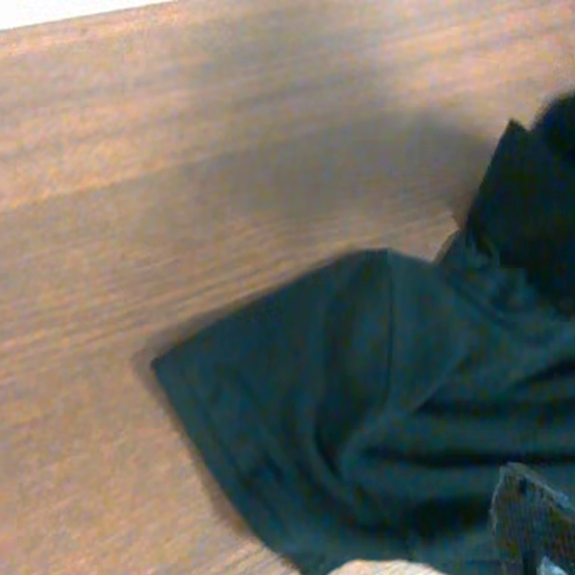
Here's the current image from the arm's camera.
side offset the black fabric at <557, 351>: Right by 0.210 m
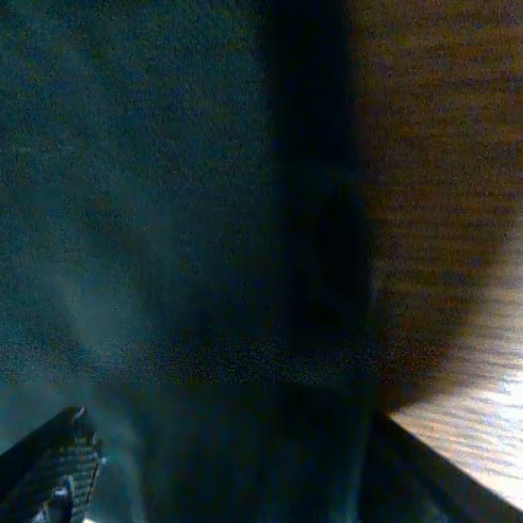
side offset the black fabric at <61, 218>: Left by 0.034 m
